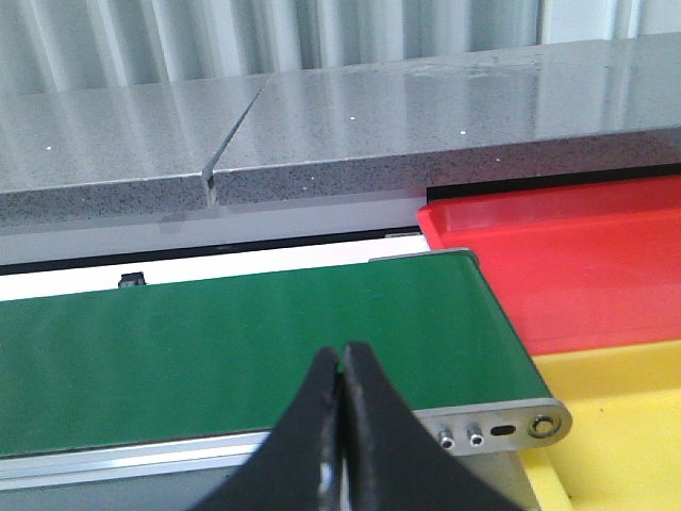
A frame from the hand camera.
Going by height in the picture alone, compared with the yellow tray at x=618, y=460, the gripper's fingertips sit higher.
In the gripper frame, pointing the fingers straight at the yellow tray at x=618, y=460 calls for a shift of 15.3 cm to the right and 14.7 cm down.
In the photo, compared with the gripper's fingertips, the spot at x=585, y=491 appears lower.
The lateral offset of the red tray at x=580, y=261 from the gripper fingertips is 21.8 cm to the right.
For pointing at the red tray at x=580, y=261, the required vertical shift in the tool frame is down.
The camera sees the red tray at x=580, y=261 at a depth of 48.6 cm.
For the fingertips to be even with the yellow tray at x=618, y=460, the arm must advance 13.7 cm.
